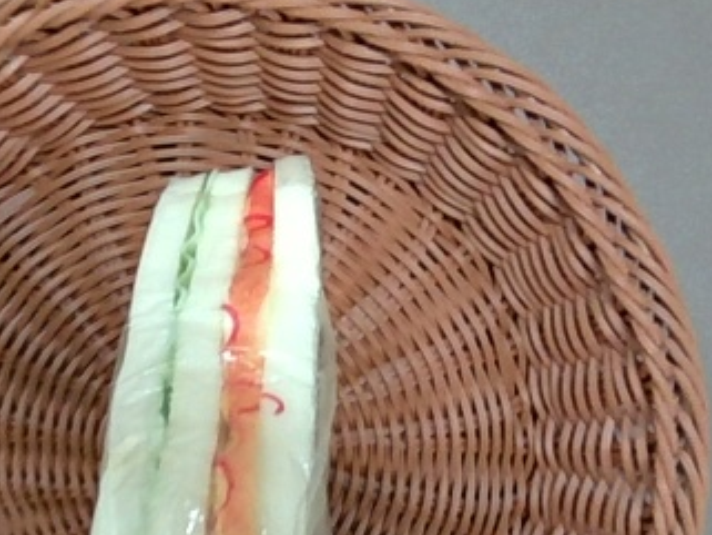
distance camera to the basket near 511,251:
0.275 metres
camera range to the sandwich near 216,418:
0.194 metres
further back: the spot at 619,260 or the spot at 149,167:
The spot at 149,167
distance the basket near 511,251 to the sandwich near 216,418:
0.120 metres
the spot at 131,320 camera depth:
0.221 metres
sensor-to-spot at 83,269 distance:
0.273 metres
the spot at 371,433 range from camera:
0.279 metres
